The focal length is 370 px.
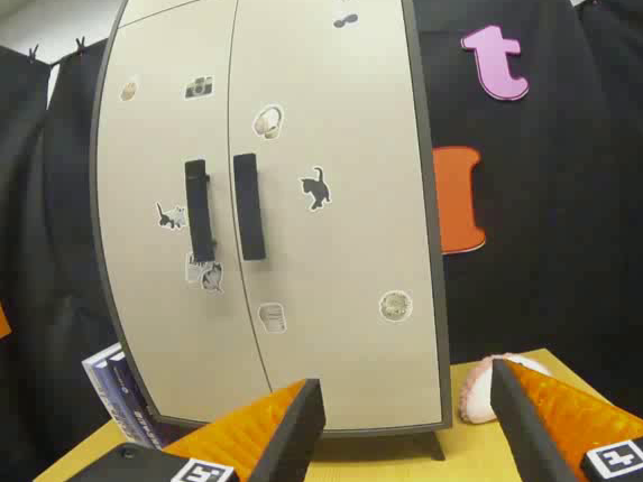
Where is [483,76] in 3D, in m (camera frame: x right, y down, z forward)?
(0.476, -0.581, 0.917)

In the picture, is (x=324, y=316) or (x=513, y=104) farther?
(x=513, y=104)

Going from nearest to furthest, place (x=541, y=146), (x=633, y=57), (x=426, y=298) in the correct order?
(x=426, y=298), (x=633, y=57), (x=541, y=146)

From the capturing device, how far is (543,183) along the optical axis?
92.3 centimetres

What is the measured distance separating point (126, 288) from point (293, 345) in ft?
1.01

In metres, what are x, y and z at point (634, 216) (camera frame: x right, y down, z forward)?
(0.831, -0.066, 0.693)

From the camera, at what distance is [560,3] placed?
77.6 cm

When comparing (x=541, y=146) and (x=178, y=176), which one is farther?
(x=541, y=146)

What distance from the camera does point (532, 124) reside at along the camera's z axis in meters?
0.91

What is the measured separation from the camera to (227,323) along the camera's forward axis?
528 mm

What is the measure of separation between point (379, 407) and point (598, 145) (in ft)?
3.25

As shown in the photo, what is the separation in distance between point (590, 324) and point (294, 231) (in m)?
1.00

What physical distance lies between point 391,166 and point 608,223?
802 millimetres

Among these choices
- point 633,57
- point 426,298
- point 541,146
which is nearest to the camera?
point 426,298

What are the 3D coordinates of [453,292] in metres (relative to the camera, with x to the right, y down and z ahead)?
(0.387, 0.176, 1.001)

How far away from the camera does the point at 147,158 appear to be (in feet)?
1.70

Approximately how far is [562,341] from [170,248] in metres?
1.16

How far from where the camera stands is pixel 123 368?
596mm

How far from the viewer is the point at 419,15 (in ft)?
3.04

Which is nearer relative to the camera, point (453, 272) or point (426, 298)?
point (426, 298)

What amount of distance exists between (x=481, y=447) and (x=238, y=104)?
0.79 meters

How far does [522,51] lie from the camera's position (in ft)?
2.92

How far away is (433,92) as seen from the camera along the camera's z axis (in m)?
0.95
